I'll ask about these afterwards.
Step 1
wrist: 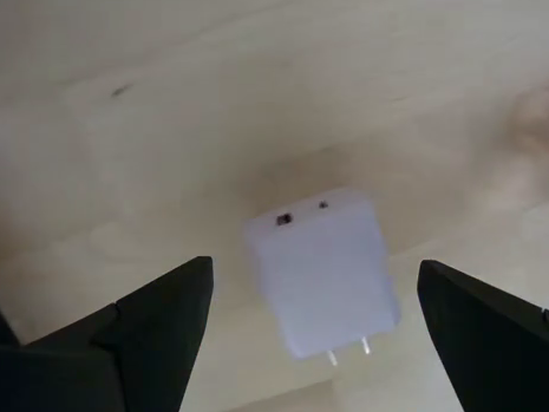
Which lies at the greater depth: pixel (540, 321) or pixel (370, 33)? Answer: Pixel (370, 33).
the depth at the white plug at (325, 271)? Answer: Approx. 4.7 inches.
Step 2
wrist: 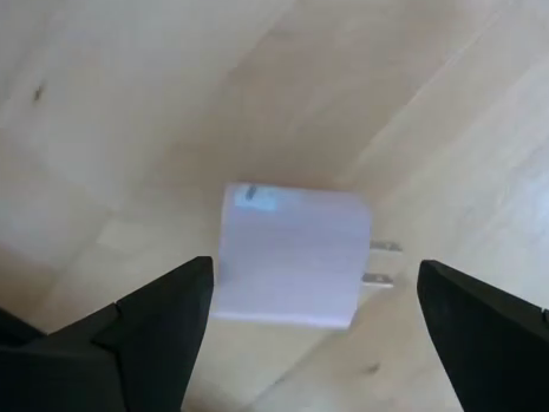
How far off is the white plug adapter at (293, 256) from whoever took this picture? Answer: Approx. 4.8 inches.
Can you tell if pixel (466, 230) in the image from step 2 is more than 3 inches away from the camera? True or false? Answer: True.
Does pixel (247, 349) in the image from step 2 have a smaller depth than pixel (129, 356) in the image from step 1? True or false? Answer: False.
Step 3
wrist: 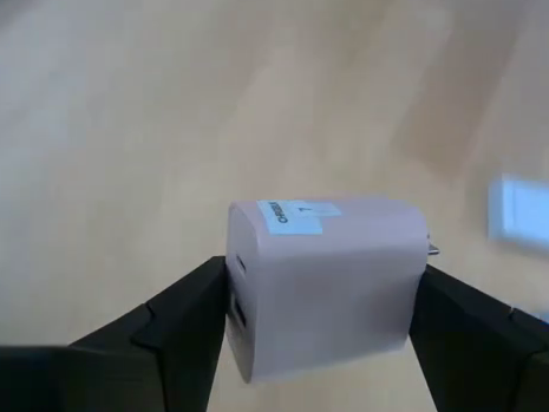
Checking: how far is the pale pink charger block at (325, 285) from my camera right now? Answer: Approx. 3.3 inches.
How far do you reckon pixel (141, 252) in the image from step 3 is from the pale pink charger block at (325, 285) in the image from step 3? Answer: Approx. 5.5 inches.
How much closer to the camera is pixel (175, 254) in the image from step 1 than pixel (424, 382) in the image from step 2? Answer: 1.3 inches.
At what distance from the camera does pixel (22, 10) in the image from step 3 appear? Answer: Approx. 9.2 inches.
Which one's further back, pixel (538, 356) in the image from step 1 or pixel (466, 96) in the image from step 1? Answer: Pixel (466, 96) in the image from step 1.
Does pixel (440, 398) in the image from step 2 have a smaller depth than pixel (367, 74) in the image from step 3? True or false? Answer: True.
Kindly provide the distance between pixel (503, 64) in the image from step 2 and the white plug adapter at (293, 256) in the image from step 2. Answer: Approx. 3.7 inches.
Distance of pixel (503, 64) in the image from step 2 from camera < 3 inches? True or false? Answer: False.
